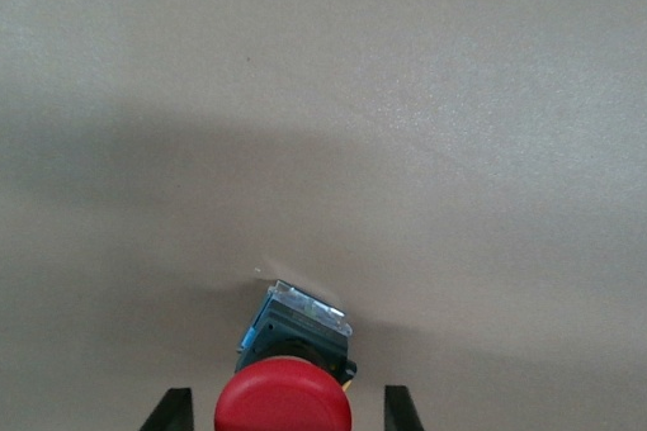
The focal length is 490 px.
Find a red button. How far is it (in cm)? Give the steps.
Position in the image: (283, 418)
Edges: (215, 421), (350, 421)
Span in pixels = 350 − 215 = 135 px
Physical span ≈ 3.7 cm
Depth = focal length × physical span ÷ span in pixels = 490 × 3.7 ÷ 135 = 13.4 cm
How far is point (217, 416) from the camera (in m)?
0.14
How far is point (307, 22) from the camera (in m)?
0.18
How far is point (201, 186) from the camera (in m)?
0.20
